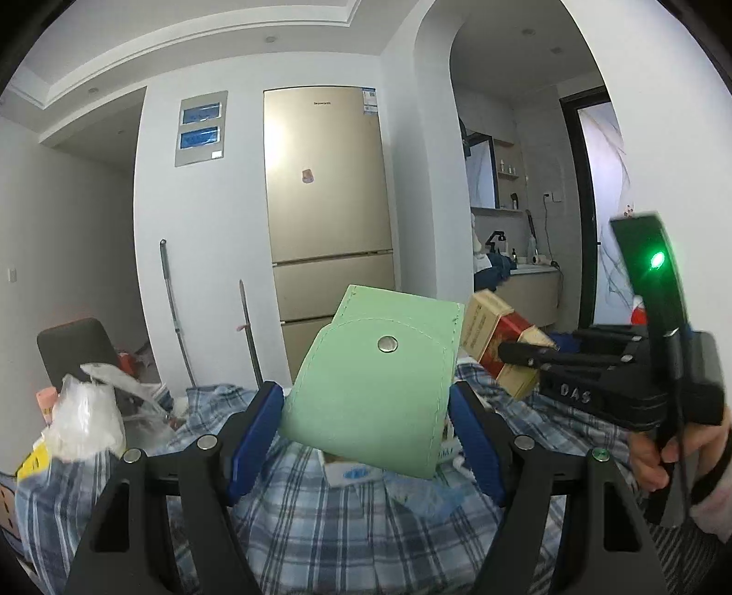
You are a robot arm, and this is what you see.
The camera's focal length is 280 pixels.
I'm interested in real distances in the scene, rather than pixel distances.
- Let me check the distance from pixel (399, 512) to pixel (365, 97).
- A straight line from pixel (399, 512) to pixel (365, 97) would be 1.45 m long.
- Let me check the distance from pixel (236, 177) to pixel (509, 260).
- A straight line from pixel (236, 177) to pixel (509, 260) would be 1.68 m long.
- Let me check the distance from pixel (219, 292) to pixel (502, 211).
- A straight line from pixel (219, 292) to pixel (502, 211) would be 2.08 m long.
- Given pixel (509, 260) and pixel (399, 512), return the one closer to the camera.
- Of pixel (399, 512) and pixel (509, 260), the one nearer the lens is pixel (399, 512).
- Is the distance from the camera to pixel (502, 211) greater than the distance to pixel (219, 292)? Yes or no?
- Yes
- Estimate the distance between the camera and pixel (431, 148).
- Measured from the camera, pixel (431, 148) is 1.30 m away.
